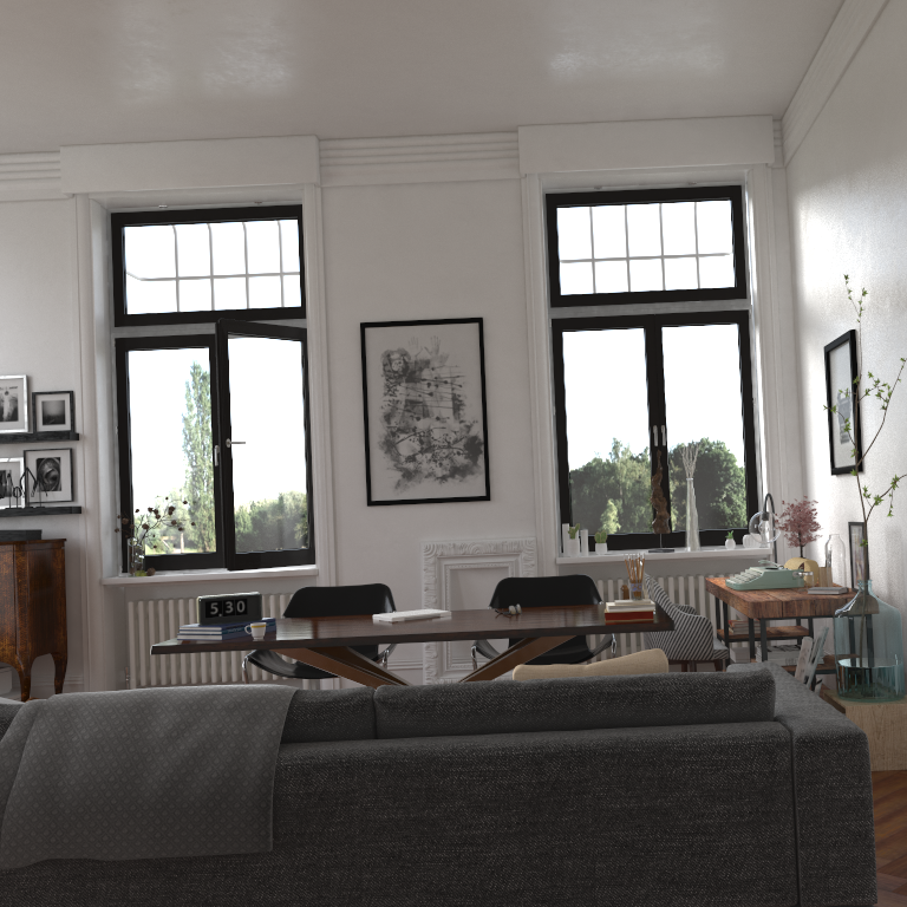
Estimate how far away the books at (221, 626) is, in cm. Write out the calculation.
Edges: (179, 629), (275, 621)
True span ≈ 43.4 cm
Apparent span = sqrt((275 - 179)^2 + (629 - 621)^2) = 96 px
Focal length ≈ 1050 px
Distance from the camera = focal length * true span / apparent span = 1050 * 43.4 / 96 = 474.7 cm
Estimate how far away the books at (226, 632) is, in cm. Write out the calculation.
Edges: (177, 634), (276, 629)
True span ≈ 44.8 cm
Apparent span = sqrt((276 - 177)^2 + (634 - 629)^2) = 99 px
Distance from the camera = focal length * true span / apparent span = 1050 * 44.8 / 99 = 475.2 cm
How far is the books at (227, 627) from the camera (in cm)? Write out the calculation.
Edges: (179, 631), (275, 623)
True span ≈ 43.7 cm
Apparent span = sqrt((275 - 179)^2 + (631 - 623)^2) = 96 px
Distance from the camera = focal length * true span / apparent span = 1050 * 43.7 / 96 = 478.0 cm
